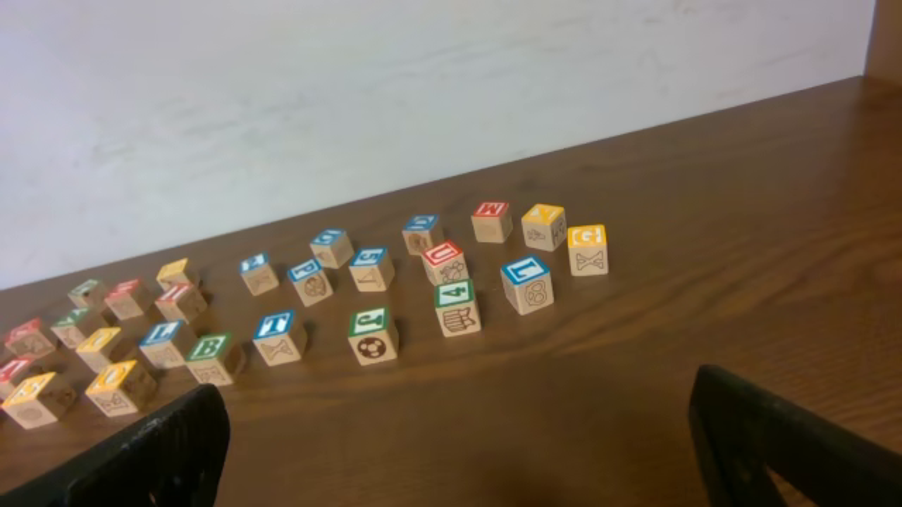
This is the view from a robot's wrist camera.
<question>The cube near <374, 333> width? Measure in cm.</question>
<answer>about 3.6 cm</answer>
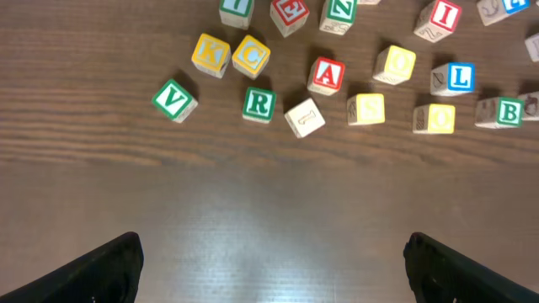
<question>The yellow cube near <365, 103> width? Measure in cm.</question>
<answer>about 3.9 cm</answer>
